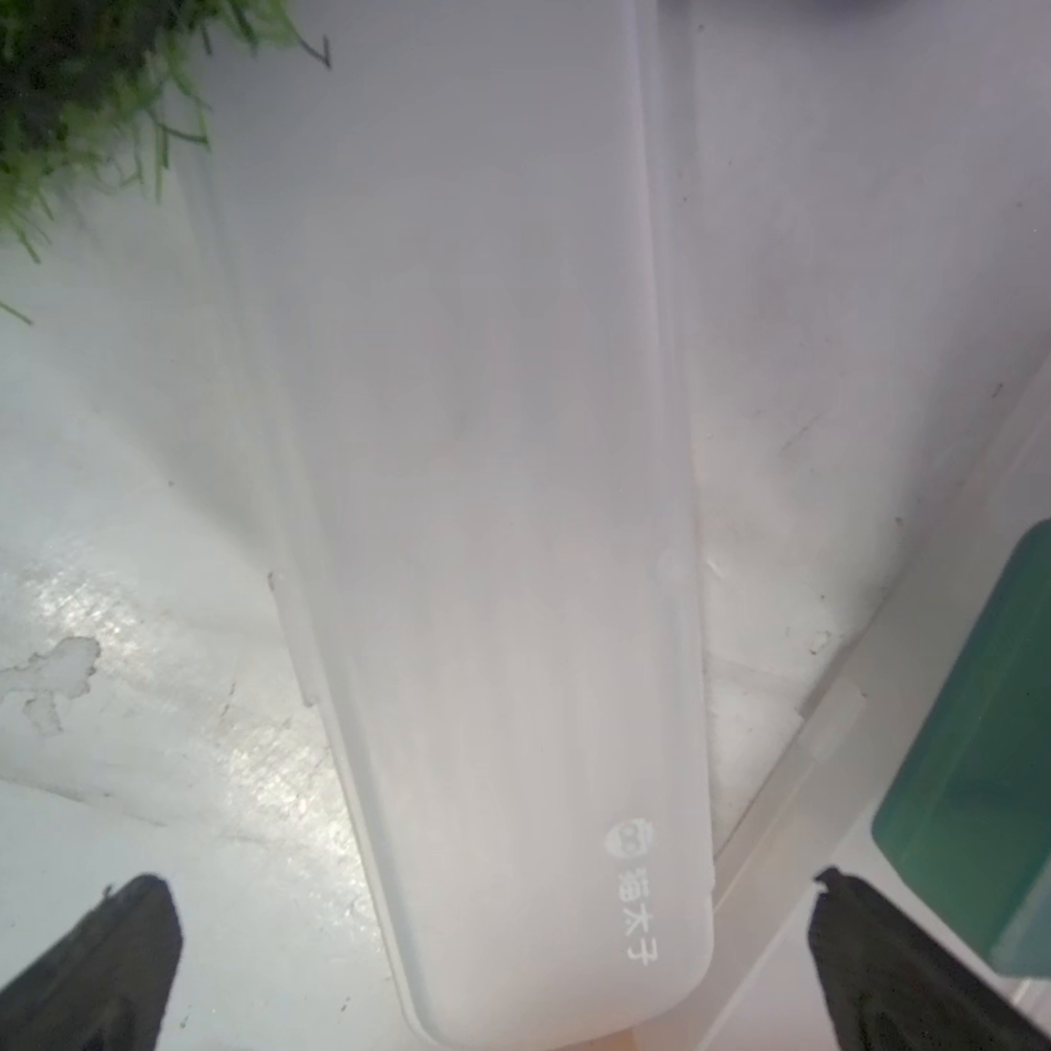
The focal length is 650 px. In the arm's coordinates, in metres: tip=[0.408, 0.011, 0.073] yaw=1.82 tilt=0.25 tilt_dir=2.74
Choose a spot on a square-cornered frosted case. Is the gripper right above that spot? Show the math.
Square-cornered frosted case: at (428, 199)
Going straight down, the gripper lands at: (472, 723)
Error right in the image ≈ -0.007 m
Error up in the image ≈ 0.099 m
Image right, in the arm's axes = (cos(yaw), sin(yaw)) = (cos(1.82), sin(1.82)) = (-0.247, 0.969)
Image up, in the arm's axes = (-sin(yaw), cos(yaw)) = (-0.969, -0.247)
Move = error right · image right + error up · image up = -0.007 · (-0.247, 0.969) + 0.099 · (-0.969, -0.247) = (-0.094, -0.031) m
New position = tip + move = (0.408, 0.011) + (-0.094, -0.031) = (0.314, -0.020) m
Length of the move = √((-0.094)² + (-0.031)²) = 0.099 m
Lined up (within 0.02 m)? 0.099 ≥ 0.02, so no
